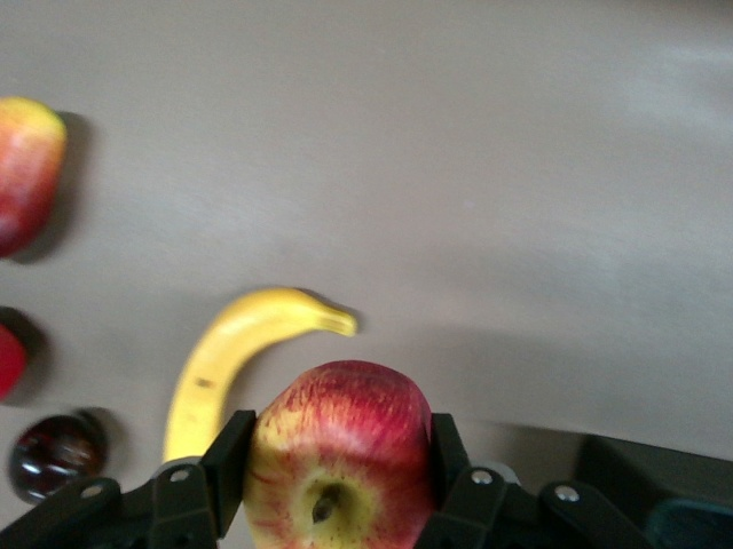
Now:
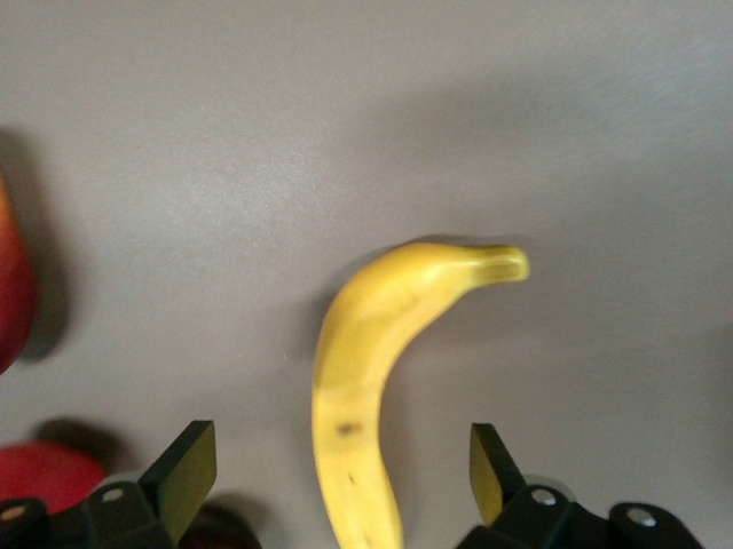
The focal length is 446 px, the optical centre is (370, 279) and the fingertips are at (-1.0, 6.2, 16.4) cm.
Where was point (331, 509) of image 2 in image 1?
[170, 436]
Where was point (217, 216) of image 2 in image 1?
[185, 223]
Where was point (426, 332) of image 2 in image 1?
[278, 344]
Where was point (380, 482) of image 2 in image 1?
[211, 429]
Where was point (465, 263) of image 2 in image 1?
[318, 312]
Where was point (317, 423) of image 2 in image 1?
[187, 374]
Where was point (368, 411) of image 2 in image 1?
[223, 377]
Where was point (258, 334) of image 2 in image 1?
[176, 305]
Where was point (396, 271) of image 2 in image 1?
[277, 299]
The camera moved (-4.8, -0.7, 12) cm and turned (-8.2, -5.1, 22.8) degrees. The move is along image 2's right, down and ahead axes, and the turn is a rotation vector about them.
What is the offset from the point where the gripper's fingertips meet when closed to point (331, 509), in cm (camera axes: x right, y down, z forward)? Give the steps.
Same point in image 1: (170, 436)
Lens distortion: small
Corrected for the turn = (170, 436) rotated by (8.2, 5.1, -22.8) degrees = (281, 417)
Shift in y = 417 − 509 = -92 px
Pixels from centre = 417 − 279 = 138 px
Depth = (focal length × move down − pixels from centre × move ahead) / shift = (446 × (-0.7) − 138 × 12) / (-92) = (-312.2 − 1656) / (-92) = -1968.2 / (-92) = 21.4 cm
Right of the camera ≈ -1.9 cm
Down from the camera ≈ 11.2 cm
Offset = (right, down, depth) − fingertips = (-1.9, 11.2, 21.4) − (-1.0, 6.2, 16.4) = (-0.9, 5.0, 5.0) cm
Would closing now pinch that exact spot? no
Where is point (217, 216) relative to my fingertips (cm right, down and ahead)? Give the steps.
Same point in image 1: (185, 223)
Lens distortion: small
Corrected for the turn = (185, 223) rotated by (8.2, 5.1, -22.8) degrees = (207, 229)
Shift in y = 229 − 216 = 13 px
Pixels from centre = 229 − 279 = -50 px
Depth = (focal length × move down − pixels from centre × move ahead) / shift = (446 × (-0.7) − (-50) × 12) / 13 = (-312.2 − (-600)) / 13 = 287.8 / 13 = 22.1 cm
Right of the camera = (x − centre x) × depth / focal length = (217 − 370) × 22.1 / 446 = -7.6 cm
Down from the camera = (y − centre y) × depth / focal length = (216 − 279) × 22.1 / 446 = -3.1 cm
Offset = (right, down, depth) − fingertips = (-7.6, -3.1, 22.1) − (-1.0, 6.2, 16.4) = (-6.6, -9.3, 5.7) cm
Would closing now pinch that exact spot? no
